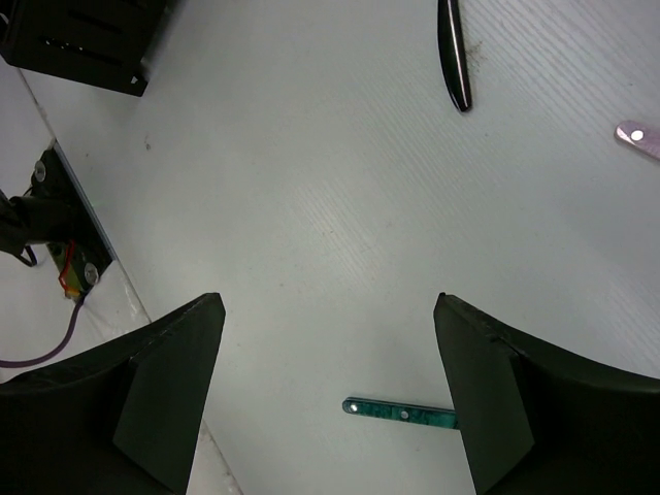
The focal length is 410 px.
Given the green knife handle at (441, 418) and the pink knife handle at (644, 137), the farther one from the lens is the green knife handle.
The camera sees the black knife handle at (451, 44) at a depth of 11.1 in.
